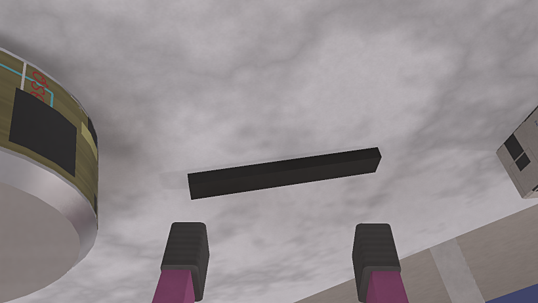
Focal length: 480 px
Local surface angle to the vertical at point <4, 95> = 0°
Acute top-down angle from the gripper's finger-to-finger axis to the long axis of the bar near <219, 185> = 4°
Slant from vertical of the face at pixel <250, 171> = 0°
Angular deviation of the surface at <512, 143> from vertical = 0°
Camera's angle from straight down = 56°
